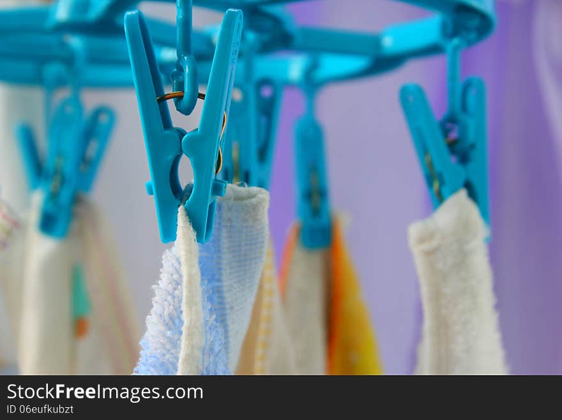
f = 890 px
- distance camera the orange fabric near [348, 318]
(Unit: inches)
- around 17.5 in
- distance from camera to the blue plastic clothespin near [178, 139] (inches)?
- around 10.4 in
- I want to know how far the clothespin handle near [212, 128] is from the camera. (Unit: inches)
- around 10.3 in
